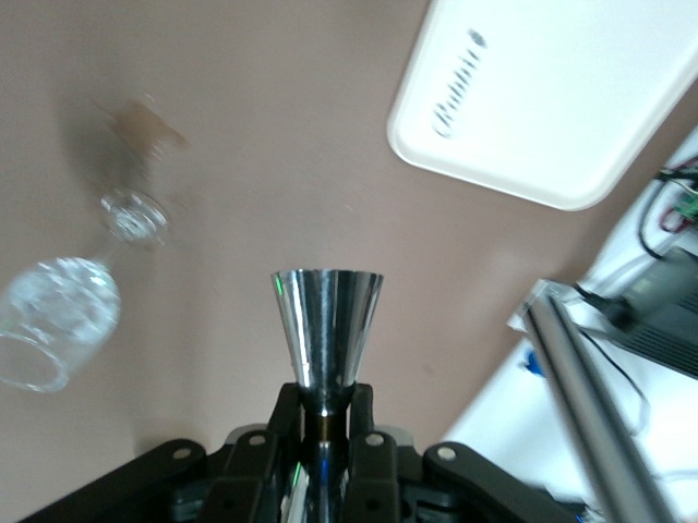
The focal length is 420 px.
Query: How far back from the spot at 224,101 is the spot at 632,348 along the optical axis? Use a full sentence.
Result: In this image, the spot at 632,348 is behind the spot at 224,101 by roughly 11.1 cm.
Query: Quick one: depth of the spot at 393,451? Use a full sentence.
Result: The estimated depth of the spot at 393,451 from the camera is 11.3 cm.
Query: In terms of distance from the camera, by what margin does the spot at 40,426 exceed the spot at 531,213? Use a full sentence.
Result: How much farther the spot at 40,426 is than the spot at 531,213 from the camera: 27.5 cm.
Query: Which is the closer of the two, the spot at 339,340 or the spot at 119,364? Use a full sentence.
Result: Of the spot at 119,364 and the spot at 339,340, the one nearer the lens is the spot at 339,340.
